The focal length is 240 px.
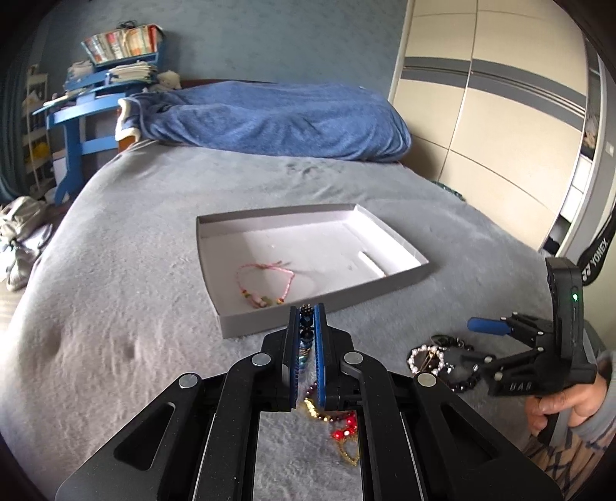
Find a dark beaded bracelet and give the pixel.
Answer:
(306, 328)

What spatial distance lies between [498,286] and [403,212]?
0.988ft

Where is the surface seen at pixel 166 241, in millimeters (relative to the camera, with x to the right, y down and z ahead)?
(-209, -20, 306)

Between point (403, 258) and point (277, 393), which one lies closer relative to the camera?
point (277, 393)

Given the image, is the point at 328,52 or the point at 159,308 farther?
the point at 328,52

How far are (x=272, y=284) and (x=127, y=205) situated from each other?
352 millimetres

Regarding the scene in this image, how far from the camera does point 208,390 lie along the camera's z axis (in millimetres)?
64

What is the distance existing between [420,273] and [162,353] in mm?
331

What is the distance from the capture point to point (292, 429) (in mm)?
146

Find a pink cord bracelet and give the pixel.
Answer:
(266, 283)

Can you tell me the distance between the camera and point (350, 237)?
1.306 feet

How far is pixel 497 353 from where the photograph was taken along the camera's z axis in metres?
0.221

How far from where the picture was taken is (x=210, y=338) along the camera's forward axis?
0.202 metres

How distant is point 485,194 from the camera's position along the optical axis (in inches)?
44.38

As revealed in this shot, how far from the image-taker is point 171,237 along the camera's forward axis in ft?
1.029

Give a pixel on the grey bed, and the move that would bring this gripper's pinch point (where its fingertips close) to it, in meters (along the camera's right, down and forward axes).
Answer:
(116,308), offset (-0.210, 0.024, 0.061)

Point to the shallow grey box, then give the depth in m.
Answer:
[216,270], 0.277 m

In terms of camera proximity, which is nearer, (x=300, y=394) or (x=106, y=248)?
(x=300, y=394)

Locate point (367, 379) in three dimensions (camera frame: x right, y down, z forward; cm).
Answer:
(1.8, 3.8, 6.4)

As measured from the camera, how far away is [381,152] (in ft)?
3.307

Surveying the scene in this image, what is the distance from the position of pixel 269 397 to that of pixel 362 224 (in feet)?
1.302
